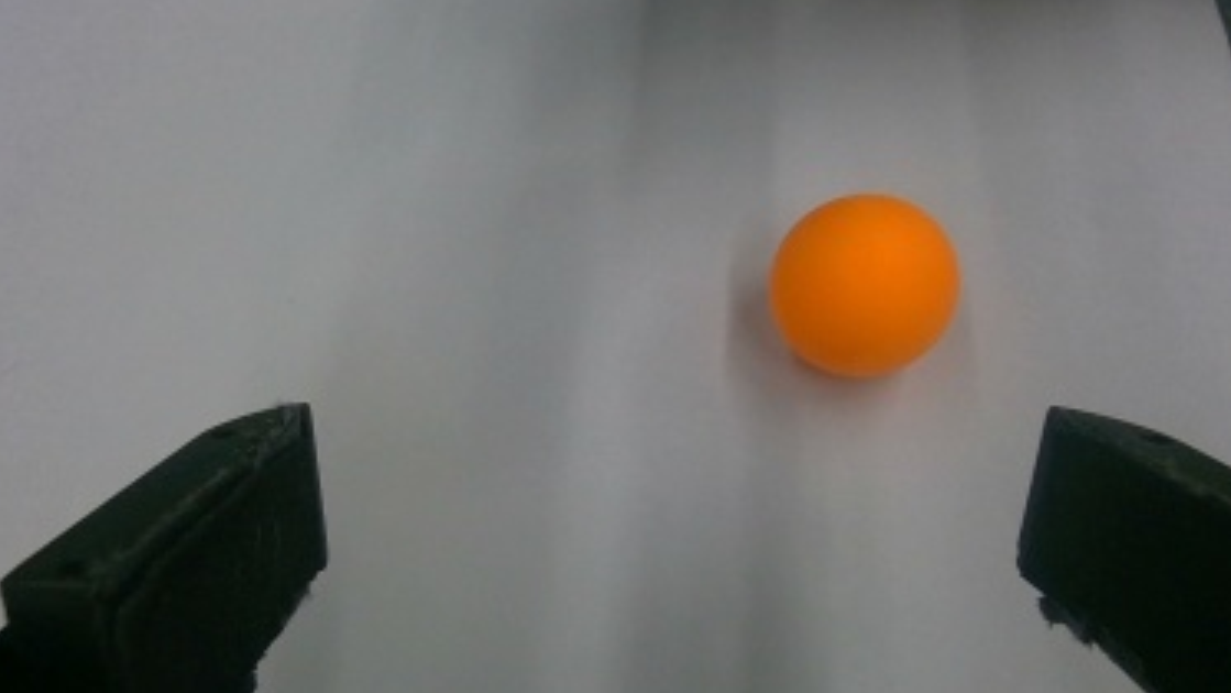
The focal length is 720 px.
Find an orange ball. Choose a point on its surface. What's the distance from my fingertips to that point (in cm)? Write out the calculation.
Where the fingertips would meet: pixel (672, 424), depth ≈ 11.2 cm
Orange ball: pixel (866, 278), depth ≈ 14.4 cm
Ahead = object depth - fingertip depth = 14.4 - 11.2 = 3.2 cm
Right of the fingertips ≈ 4.2 cm
Down from the fingertips ≈ -2.7 cm
Total distance = √(ahead² + right² + down²) = √(3.2² + 4.2² + (-2.7)²) = 5.9 cm
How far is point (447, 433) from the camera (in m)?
0.181
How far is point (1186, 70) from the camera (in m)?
0.191
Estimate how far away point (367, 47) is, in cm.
23.9
